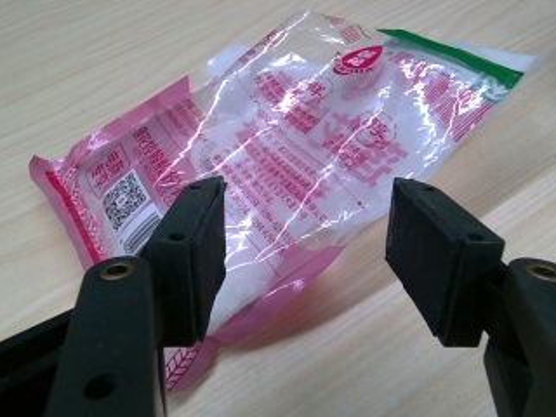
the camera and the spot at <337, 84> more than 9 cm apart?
yes
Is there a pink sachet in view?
yes
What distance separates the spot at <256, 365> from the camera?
15.2 cm
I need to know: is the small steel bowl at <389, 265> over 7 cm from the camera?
not visible
